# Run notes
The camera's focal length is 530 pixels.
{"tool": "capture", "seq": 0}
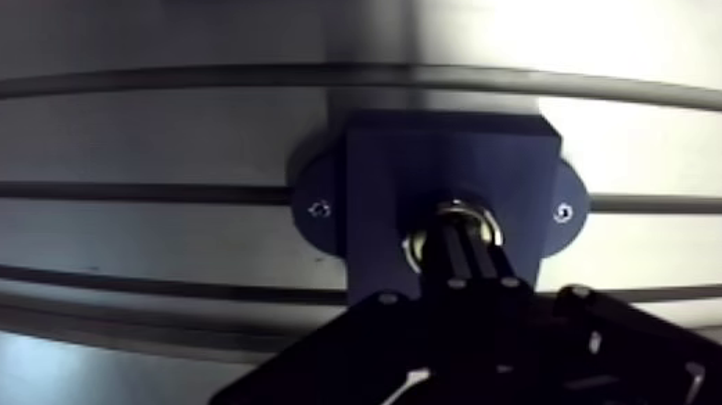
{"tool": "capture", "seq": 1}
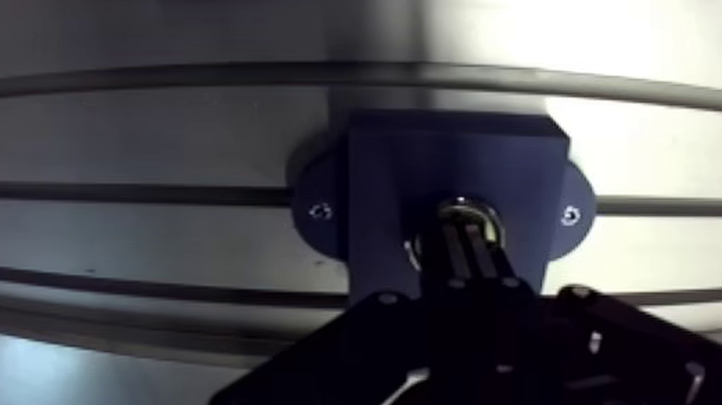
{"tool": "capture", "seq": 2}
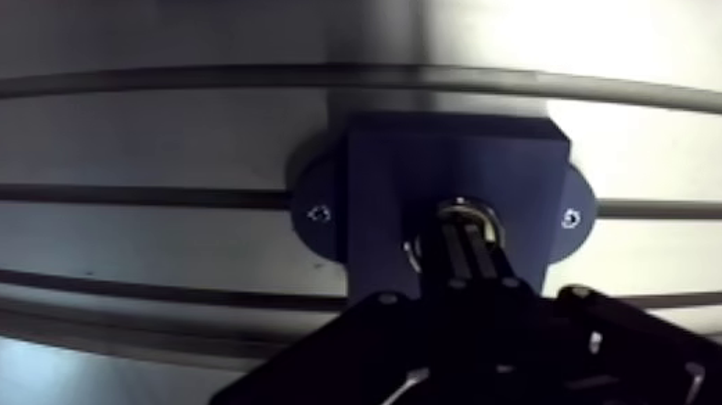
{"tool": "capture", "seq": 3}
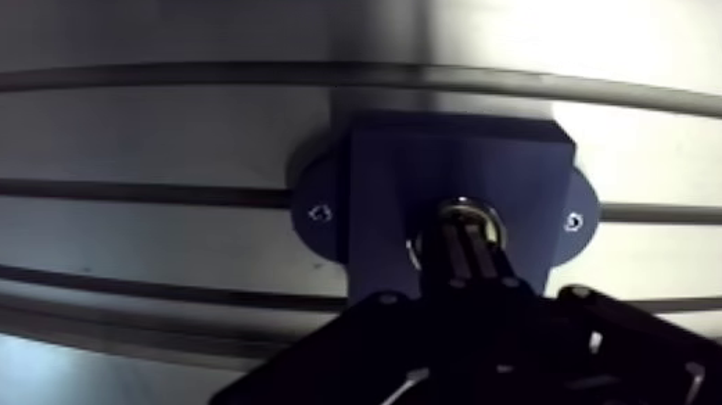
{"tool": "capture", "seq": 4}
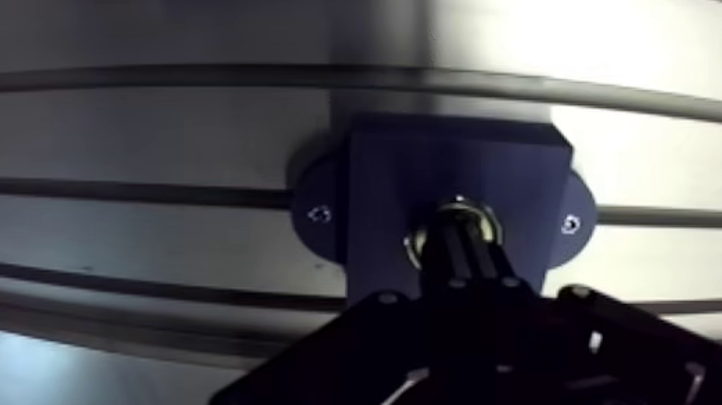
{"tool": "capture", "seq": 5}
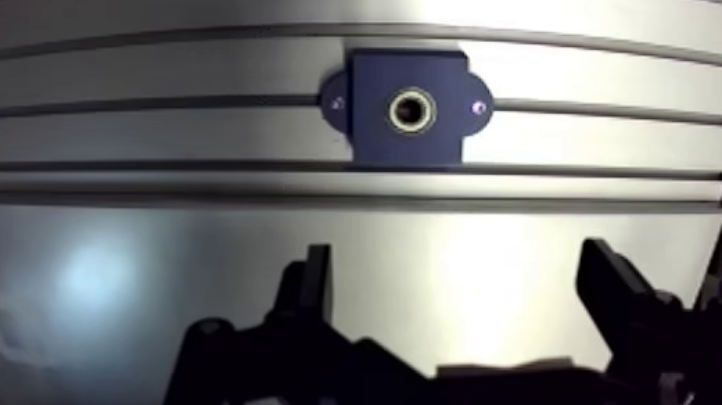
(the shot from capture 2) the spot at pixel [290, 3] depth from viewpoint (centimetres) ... 17
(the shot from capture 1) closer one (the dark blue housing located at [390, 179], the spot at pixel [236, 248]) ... dark blue housing located at [390, 179]
